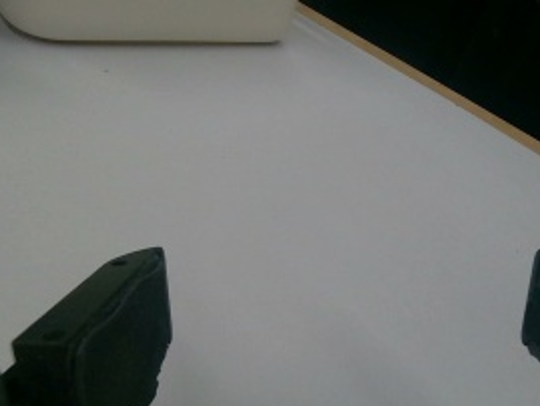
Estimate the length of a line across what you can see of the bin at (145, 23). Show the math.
True size ≈ 22.4 cm
Edges: (7, 22), (290, 22)
Size in the image = 290 − 7 = 283 px
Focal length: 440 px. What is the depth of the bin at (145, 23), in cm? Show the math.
Distance from the camera = focal length × true size ÷ size in the image = 440 × 22.4 ÷ 283 = 34.8 cm
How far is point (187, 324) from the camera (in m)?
0.169
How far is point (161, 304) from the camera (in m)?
0.090
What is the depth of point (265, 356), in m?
0.168
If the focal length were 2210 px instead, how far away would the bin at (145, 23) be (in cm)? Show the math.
Distance from the camera = focal length × true size ÷ size in the image = 2210 × 22.4 ÷ 283 = 174.9 cm
